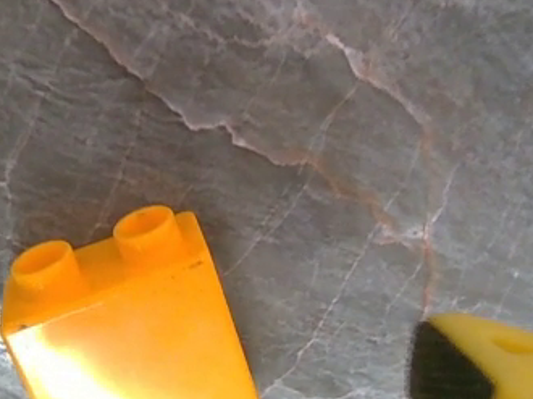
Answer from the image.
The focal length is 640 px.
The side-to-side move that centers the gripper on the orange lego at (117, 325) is 0.4 in left.
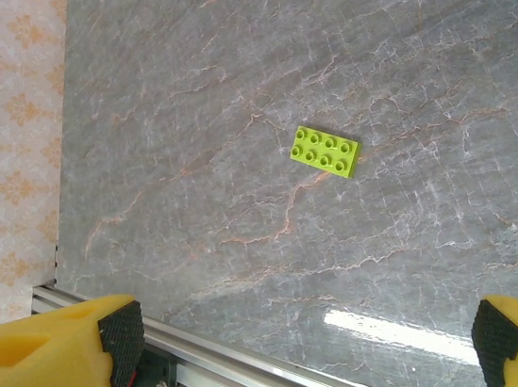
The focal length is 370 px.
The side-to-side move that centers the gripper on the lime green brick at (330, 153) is 0.8 in right.
